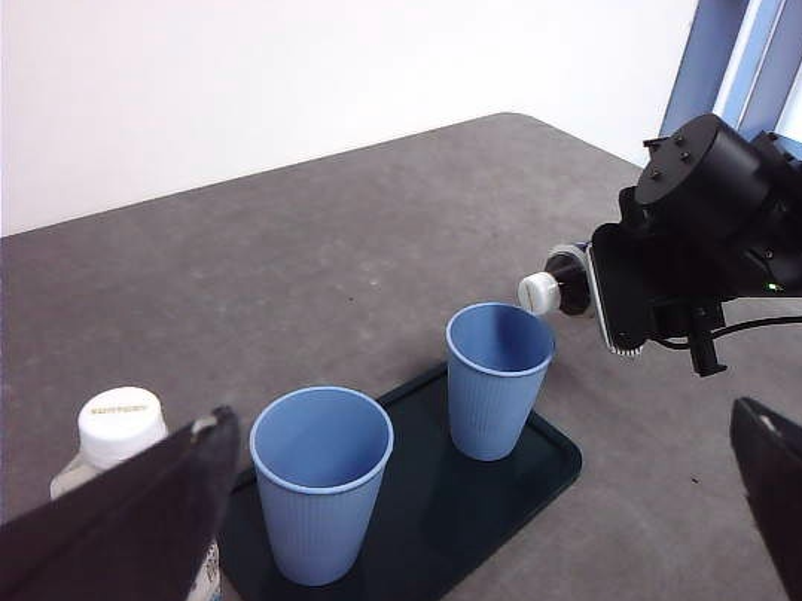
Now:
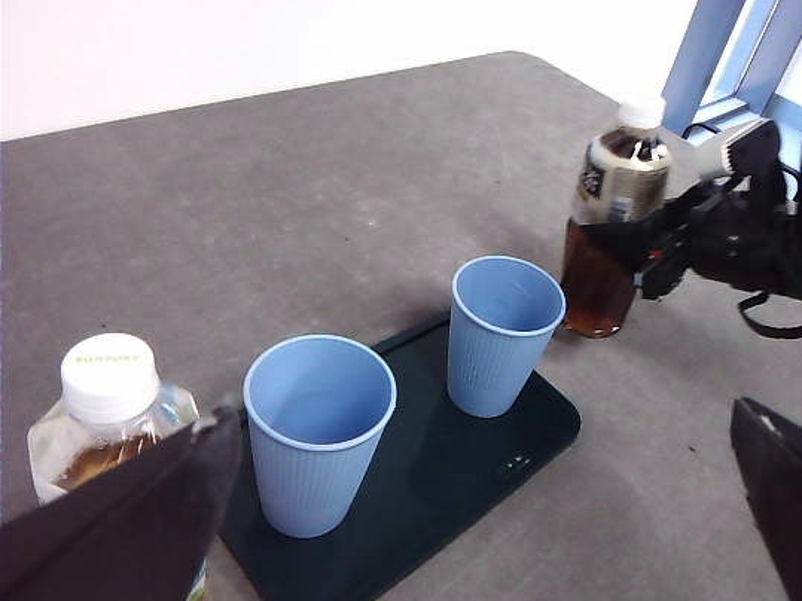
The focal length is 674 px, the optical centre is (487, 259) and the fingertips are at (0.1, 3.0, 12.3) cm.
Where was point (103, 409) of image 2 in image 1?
[116, 454]
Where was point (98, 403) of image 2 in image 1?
[112, 449]
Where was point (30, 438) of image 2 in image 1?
[52, 487]
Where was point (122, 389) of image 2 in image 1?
[133, 434]
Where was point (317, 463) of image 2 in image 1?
[322, 506]
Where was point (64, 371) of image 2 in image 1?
[81, 422]
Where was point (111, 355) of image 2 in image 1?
[122, 406]
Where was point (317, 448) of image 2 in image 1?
[320, 491]
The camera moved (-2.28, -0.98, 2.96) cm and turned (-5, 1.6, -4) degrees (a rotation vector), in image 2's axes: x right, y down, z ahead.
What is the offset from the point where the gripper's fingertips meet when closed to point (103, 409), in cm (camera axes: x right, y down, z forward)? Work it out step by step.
In image 1: (116, 454)
Lens distortion: small
Without the rotation = (116, 454) rotated by (5, -1.6, 4) degrees = (88, 368)
Shift in y = 368 − 409 = -41 px
Pixels from centre = 368 − 259 = 109 px
Depth = (focal length × move down − pixels from centre × move ahead) ÷ shift = (674 × (-0.98) − 109 × 2.96) ÷ (-41) = (-660.52 − 322.64) ÷ (-41) = -983.16 ÷ (-41) = 24.0 cm
Right of the camera = (x − centre x) × depth ÷ focal length = (103 − 487) × 24.0 ÷ 674 = -13.7 cm
Down from the camera = (y − centre y) × depth ÷ focal length = (409 − 259) × 24.0 ÷ 674 = 5.3 cm
From the fingertips = (right, down, depth) − fingertips = (-13.7, 5.3, 24.0) − (0.1, 3.0, 12.3) = (-13.8, 2.3, 11.7) cm
Is that point where the fingertips would close? no
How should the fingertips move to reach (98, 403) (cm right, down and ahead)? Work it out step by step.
In image 1: (112, 449)
Lens distortion: small
Without the rotation = (112, 449) rotated by (5, -1.6, 4) degrees = (84, 363)
Shift in y = 363 − 403 = -40 px
Pixels from centre = 363 − 259 = 104 px
Depth = (focal length × move down − pixels from centre × move ahead) ÷ shift = (674 × (-0.98) − 104 × 2.96) ÷ (-40) = (-660.52 − 307.84) ÷ (-40) = -968.36 ÷ (-40) = 24.2 cm
Right of the camera ≈ -13.8 cm
Down from the camera ≈ 5.1 cm
From the fingertips = (right, down, depth) − fingertips = (-13.8, 5.1, 24.2) − (0.1, 3.0, 12.3) = (-13.9, 2.1, 11.9) cm
Is that point where the fingertips would close? no
